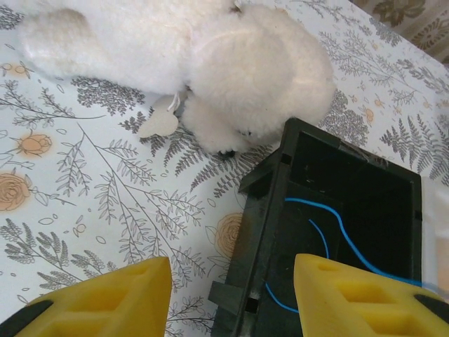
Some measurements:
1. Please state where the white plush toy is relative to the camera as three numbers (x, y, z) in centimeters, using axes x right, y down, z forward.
(1.6, -5.5, 15.5)
